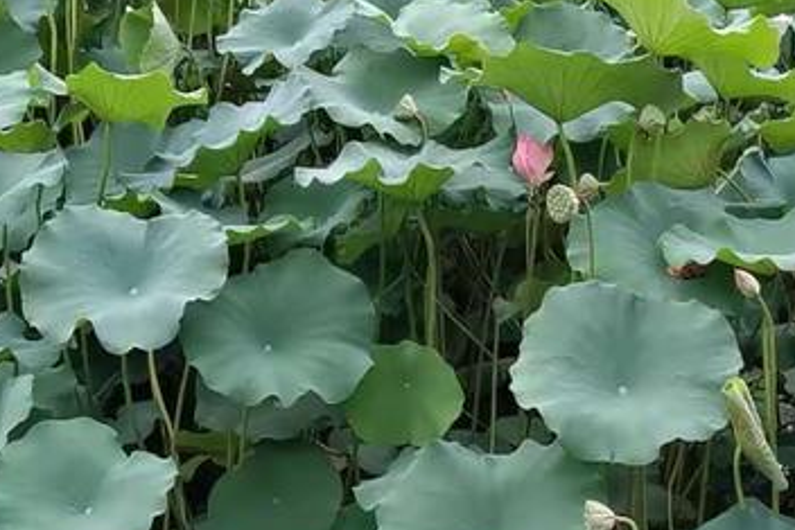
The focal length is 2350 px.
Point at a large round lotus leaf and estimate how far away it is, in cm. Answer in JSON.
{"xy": [624, 371], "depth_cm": 417.4}
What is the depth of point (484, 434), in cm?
467.8
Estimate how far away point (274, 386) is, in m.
4.26
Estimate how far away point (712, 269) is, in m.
4.47
